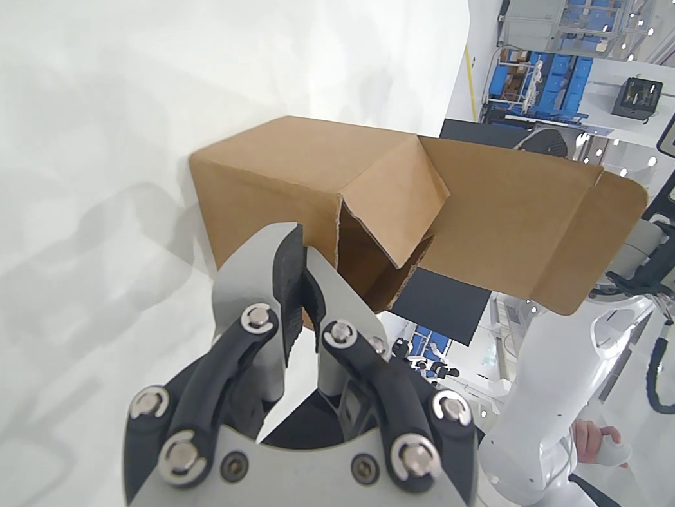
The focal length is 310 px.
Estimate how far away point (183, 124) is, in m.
0.138
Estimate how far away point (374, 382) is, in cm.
7.1
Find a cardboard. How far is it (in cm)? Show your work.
Location: (520, 223)
Endpoints: (196, 191), (613, 257)
Size in the image = sqrt((613 - 196)^2 + (257 - 191)^2) = 422 px
True size: about 20.2 cm
Depth = focal length * true size / size in the image = 310 * 20.2 / 422 = 14.8 cm
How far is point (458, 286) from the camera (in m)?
1.061
